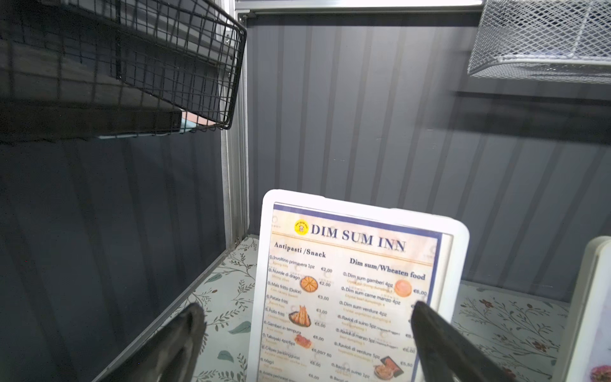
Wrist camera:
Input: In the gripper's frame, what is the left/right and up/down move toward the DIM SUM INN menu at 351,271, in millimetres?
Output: 39 millimetres right, then 50 millimetres down
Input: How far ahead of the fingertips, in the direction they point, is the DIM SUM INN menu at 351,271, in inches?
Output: about 2.8 inches
